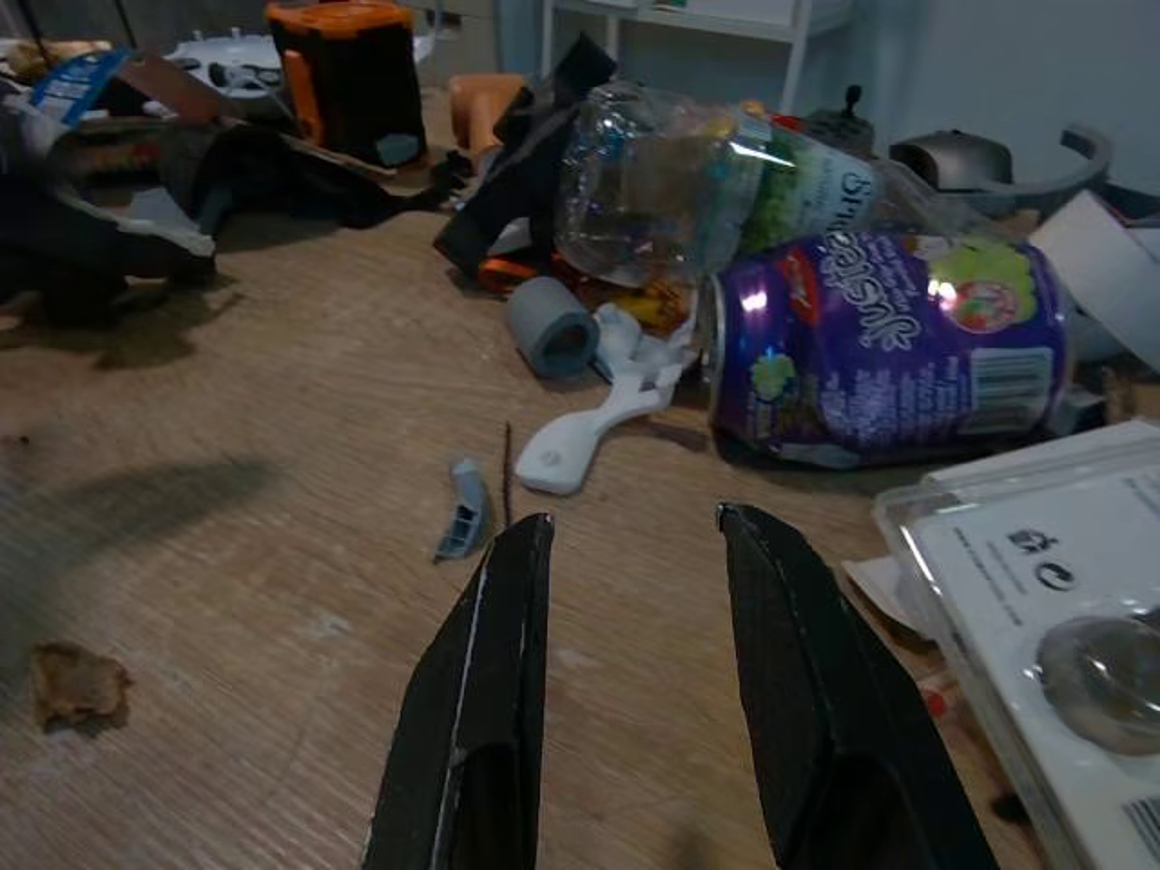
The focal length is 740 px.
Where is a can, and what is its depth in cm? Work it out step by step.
Position in the image: (883, 345)
Endpoints: (709, 361), (1069, 330)
Apparent span = √((1069 - 709)² + (361 - 330)²) = 361 px
Actual span ≈ 10.2 cm
Distance = focal length × actual span / apparent span = 740 × 10.2 / 361 = 20.9 cm
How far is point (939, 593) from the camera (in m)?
0.164
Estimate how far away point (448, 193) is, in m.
0.478
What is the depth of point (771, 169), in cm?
24.8
